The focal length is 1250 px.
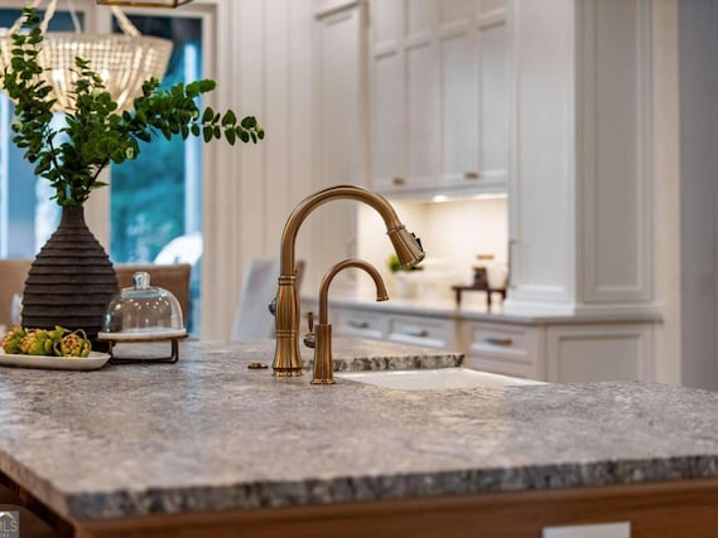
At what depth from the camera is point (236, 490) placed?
4.31 feet

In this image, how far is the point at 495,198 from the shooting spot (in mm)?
6002

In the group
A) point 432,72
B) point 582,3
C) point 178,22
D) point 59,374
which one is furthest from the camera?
point 178,22

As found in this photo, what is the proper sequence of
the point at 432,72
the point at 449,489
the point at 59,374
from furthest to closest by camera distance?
the point at 432,72
the point at 59,374
the point at 449,489

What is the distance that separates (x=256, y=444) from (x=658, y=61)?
3.77 metres

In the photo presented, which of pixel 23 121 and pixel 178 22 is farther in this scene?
pixel 178 22

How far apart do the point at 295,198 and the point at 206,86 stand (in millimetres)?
4414

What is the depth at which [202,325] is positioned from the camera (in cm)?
702

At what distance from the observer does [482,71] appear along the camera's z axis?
18.1ft

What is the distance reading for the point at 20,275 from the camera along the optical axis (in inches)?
215

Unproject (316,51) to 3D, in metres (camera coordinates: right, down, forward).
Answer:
(-0.24, -1.24, 7.06)

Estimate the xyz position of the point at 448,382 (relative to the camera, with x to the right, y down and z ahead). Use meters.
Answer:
(0.21, 0.27, 2.93)

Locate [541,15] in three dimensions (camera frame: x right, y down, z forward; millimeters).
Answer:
(737, -1022, 5034)

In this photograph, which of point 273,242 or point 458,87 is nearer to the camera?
point 458,87

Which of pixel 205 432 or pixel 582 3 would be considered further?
pixel 582 3

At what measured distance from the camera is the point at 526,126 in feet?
16.9

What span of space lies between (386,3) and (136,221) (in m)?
1.85

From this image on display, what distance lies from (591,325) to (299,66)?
295 cm

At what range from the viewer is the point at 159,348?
10.3ft

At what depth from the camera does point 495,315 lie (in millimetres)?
4996

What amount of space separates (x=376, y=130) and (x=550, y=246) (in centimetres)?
169

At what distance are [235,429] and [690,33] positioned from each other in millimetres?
3647

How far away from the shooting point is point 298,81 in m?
7.14
